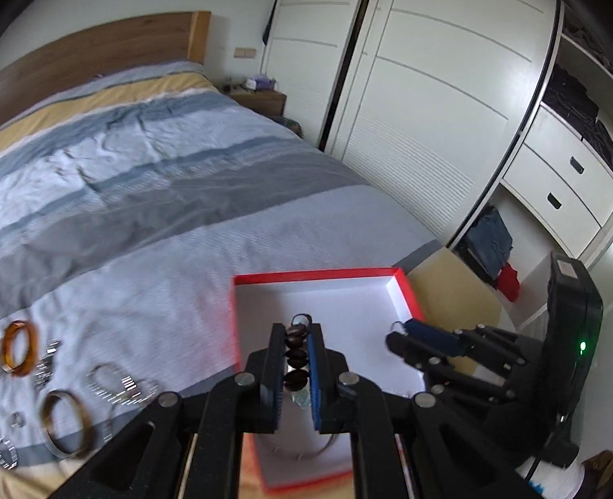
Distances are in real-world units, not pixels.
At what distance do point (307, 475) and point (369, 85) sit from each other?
54.84 inches

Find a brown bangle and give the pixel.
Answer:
[67,425]

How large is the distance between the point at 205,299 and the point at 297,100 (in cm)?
157.3

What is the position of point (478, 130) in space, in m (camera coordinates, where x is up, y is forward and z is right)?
(0.480, 0.732, 0.680)

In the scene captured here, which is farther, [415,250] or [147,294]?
[415,250]

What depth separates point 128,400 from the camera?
0.509 ft

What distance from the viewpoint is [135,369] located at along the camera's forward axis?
178mm

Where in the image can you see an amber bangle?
[19, 348]

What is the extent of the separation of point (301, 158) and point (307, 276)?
0.36m

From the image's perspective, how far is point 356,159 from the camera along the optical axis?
128.9cm

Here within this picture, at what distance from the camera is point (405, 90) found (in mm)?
906

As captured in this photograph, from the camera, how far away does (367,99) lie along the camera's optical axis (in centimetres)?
108.2

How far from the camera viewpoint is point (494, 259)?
1020 millimetres

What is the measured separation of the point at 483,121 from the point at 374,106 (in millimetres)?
551

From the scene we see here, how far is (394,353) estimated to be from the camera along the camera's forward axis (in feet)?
0.57

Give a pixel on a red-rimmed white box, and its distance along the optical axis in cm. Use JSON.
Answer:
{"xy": [406, 292], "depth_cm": 28.8}

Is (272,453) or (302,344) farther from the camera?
(272,453)

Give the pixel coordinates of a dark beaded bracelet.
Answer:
(296,360)

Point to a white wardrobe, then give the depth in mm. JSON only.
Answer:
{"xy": [422, 113], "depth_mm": 893}

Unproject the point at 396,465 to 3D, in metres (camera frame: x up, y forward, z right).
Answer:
(-0.047, 0.037, 0.021)

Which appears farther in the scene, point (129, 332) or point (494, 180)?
point (494, 180)

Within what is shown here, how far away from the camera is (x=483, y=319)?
330 mm
